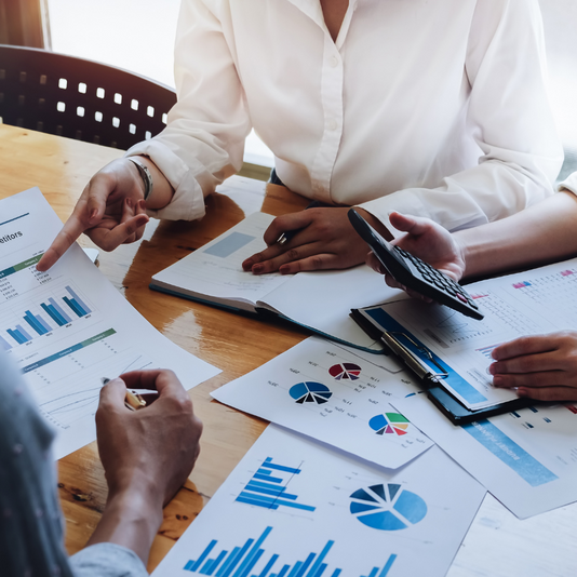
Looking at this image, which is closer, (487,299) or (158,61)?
(487,299)

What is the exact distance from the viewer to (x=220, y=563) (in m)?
0.56

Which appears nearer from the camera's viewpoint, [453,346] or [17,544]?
[17,544]

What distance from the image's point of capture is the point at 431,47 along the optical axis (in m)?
1.14

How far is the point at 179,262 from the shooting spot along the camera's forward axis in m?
1.02

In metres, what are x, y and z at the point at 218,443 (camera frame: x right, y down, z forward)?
(-0.07, 0.16, 0.70)

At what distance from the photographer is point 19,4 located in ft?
7.59

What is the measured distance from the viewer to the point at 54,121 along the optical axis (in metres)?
1.56

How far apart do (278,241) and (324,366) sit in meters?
0.28

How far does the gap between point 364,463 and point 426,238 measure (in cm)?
40

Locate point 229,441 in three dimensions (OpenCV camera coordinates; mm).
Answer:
(-59, 154, 699)

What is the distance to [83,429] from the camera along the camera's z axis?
28.1 inches

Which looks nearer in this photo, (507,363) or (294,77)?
(507,363)

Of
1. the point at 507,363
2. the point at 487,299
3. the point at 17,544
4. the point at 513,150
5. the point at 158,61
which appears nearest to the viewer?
the point at 17,544

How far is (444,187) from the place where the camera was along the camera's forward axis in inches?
44.1

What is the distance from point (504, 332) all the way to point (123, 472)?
48cm

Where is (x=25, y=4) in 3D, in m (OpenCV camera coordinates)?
(-0.85, -0.91, 2.32)

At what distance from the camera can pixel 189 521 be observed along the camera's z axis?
23.8 inches

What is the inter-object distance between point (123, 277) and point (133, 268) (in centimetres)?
3

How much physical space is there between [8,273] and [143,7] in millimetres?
1562

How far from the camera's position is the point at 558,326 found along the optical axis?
2.79ft

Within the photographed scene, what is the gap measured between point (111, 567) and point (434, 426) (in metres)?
0.36

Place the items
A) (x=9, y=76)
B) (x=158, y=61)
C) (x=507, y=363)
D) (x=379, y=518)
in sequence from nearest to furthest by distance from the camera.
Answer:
1. (x=379, y=518)
2. (x=507, y=363)
3. (x=9, y=76)
4. (x=158, y=61)
